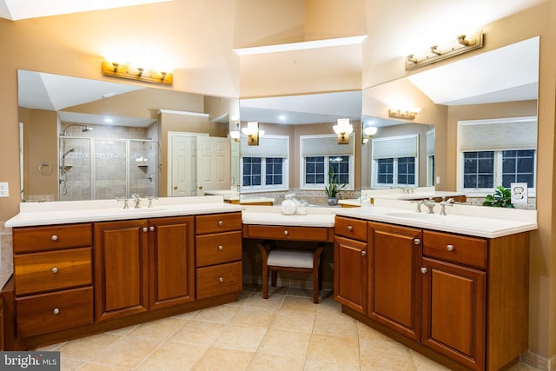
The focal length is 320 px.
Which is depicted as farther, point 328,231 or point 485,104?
point 328,231

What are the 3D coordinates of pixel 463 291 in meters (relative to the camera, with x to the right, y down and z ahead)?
(1.01, 0.58, 1.75)

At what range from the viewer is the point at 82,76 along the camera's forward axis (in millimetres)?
2543

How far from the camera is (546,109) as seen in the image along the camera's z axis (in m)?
1.85

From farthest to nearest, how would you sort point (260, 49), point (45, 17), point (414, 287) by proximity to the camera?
point (260, 49) → point (45, 17) → point (414, 287)

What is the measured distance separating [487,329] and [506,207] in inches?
31.7

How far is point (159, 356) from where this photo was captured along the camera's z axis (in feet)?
6.65

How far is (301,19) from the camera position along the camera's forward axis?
11.3 feet

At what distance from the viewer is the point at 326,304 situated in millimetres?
2854

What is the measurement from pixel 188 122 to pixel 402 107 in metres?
1.92

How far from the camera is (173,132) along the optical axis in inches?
116

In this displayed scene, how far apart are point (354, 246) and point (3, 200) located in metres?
2.58

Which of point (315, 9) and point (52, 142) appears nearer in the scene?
point (52, 142)

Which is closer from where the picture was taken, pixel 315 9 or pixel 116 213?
pixel 116 213

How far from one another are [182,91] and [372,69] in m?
1.76

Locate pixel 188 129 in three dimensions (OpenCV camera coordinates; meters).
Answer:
(-0.84, -0.52, 3.02)

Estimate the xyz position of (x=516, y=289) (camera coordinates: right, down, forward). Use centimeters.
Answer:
(135, 59, 182)

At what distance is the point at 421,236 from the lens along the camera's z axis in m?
1.98

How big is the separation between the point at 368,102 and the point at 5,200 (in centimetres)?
299

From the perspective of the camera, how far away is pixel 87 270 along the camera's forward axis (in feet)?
7.12

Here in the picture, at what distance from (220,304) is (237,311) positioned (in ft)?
0.68

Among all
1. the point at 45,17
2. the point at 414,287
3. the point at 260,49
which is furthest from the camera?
the point at 260,49

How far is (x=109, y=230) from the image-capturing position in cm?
224
